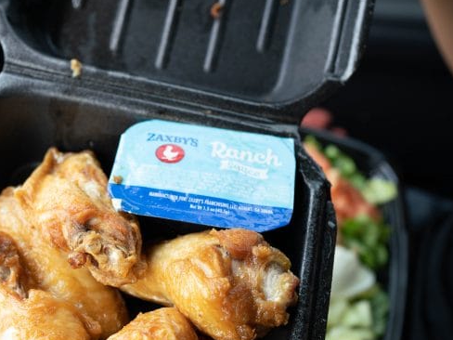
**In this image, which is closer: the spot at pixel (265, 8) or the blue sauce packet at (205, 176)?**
the blue sauce packet at (205, 176)

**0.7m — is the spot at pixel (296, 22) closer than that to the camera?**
yes

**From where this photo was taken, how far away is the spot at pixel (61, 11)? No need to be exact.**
approx. 0.35m

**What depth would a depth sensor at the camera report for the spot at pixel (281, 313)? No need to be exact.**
approx. 0.28m

